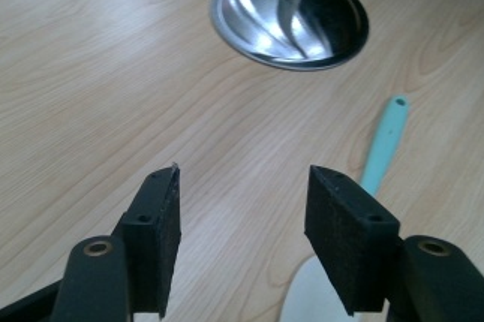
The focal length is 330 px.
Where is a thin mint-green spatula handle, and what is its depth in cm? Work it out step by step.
Pixel: (391, 125)
Opposite edges: (373, 140), (396, 148)
Apparent span = √((396 − 373)² + (148 − 140)²) = 24 px
Physical span ≈ 1.7 cm
Depth = focal length × physical span / apparent span = 330 × 1.7 / 24 = 23.4 cm
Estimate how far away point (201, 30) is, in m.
0.29
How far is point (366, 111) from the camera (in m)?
0.25
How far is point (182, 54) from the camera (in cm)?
27.1
